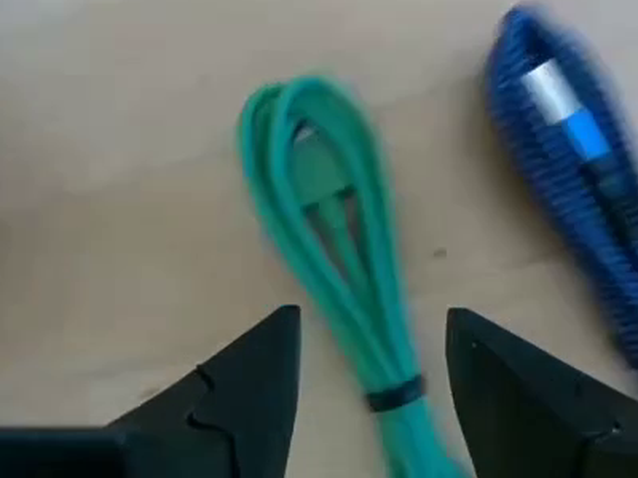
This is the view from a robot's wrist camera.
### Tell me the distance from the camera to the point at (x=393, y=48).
About 129 mm

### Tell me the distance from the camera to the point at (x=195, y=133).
About 133 mm

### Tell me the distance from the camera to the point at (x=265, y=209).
About 126 mm

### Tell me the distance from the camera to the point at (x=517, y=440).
About 73 mm

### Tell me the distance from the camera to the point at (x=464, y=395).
About 93 mm

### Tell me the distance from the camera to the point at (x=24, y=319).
About 139 mm

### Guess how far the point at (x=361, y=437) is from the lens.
About 133 mm

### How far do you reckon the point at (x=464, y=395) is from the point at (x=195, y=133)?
About 90 mm

